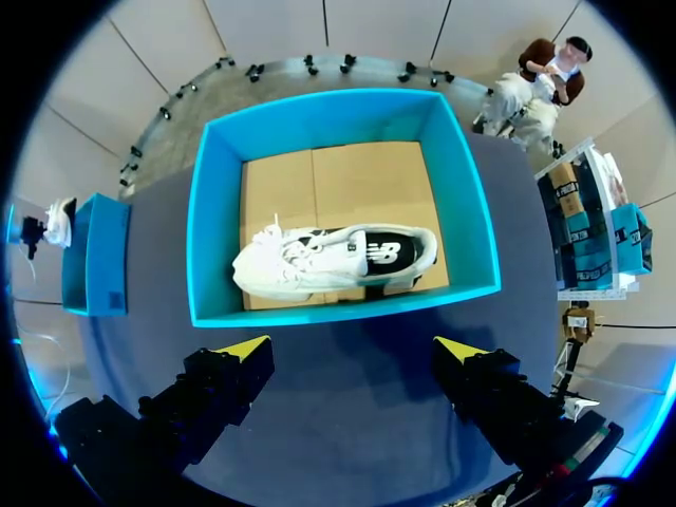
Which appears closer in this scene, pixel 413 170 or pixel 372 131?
pixel 372 131

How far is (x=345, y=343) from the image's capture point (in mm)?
346

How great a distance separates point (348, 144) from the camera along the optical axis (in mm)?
381

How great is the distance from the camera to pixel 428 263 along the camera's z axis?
0.247 metres

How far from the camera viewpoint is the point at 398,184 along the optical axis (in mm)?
375

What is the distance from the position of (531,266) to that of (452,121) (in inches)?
13.45

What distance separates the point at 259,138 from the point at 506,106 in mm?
1336

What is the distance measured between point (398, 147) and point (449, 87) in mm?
1775

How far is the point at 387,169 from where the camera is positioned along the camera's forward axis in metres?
0.378

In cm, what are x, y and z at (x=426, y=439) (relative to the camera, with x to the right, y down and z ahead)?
(14.8, 36.1, 31.9)

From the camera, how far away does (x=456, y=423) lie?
32.4cm

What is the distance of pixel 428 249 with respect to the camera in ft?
0.793

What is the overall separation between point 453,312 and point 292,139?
41.5 cm

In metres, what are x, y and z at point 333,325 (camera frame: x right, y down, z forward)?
(-0.031, 0.107, 0.349)

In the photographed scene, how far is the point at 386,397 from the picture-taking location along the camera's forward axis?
13.13 inches

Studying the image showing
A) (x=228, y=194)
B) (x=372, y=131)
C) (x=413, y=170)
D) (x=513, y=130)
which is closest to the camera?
(x=228, y=194)

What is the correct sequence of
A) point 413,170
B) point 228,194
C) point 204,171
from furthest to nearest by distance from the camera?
1. point 413,170
2. point 228,194
3. point 204,171

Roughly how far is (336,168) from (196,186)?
239 mm

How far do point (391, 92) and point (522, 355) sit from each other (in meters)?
0.550

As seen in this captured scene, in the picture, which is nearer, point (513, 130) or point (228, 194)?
point (228, 194)

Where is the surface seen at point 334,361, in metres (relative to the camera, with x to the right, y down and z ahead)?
(-0.030, 0.169, 0.342)

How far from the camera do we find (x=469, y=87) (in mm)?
1370

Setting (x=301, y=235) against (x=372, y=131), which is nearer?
(x=301, y=235)
